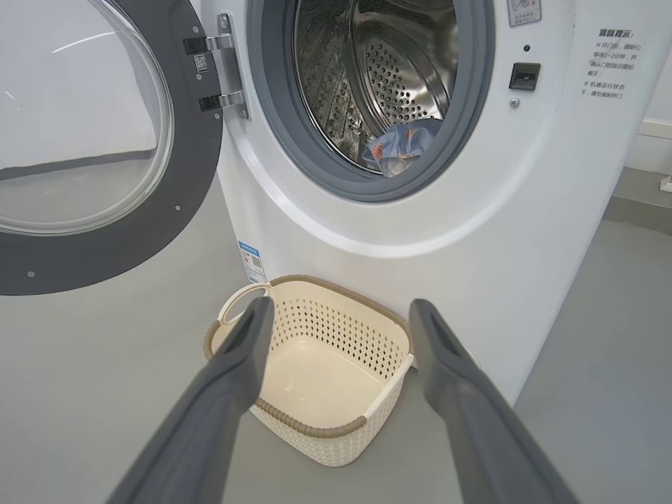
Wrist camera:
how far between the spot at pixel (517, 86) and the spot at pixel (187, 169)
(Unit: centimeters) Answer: 41.8 centimeters
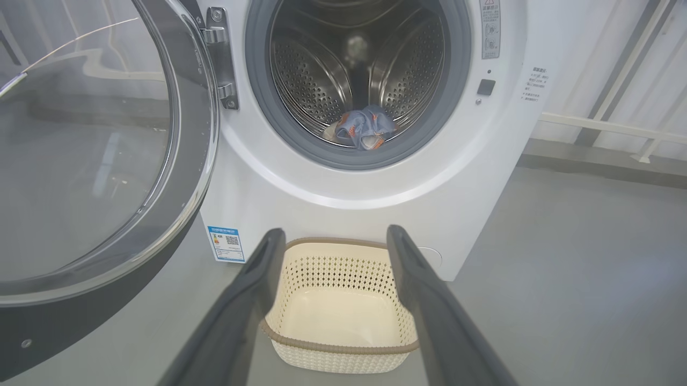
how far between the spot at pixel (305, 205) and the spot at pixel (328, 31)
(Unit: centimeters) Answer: 40.6 centimeters
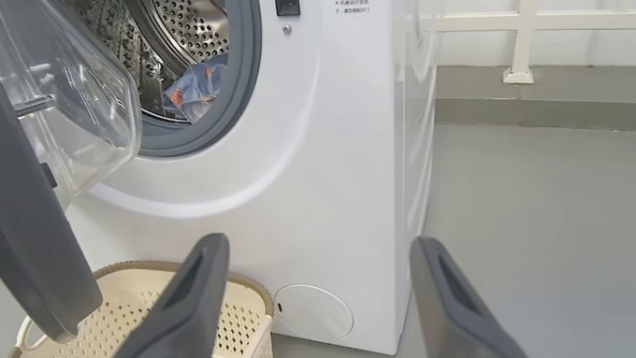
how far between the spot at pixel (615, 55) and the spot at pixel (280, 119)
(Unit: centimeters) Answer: 109.0 centimeters
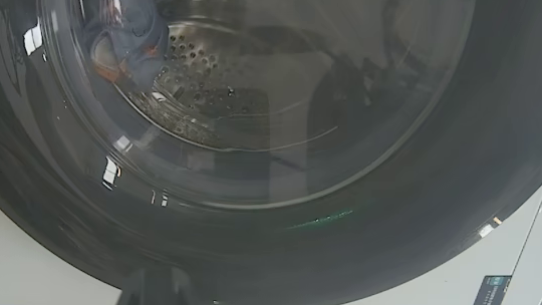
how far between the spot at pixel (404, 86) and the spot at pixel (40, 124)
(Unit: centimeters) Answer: 26.0 centimeters
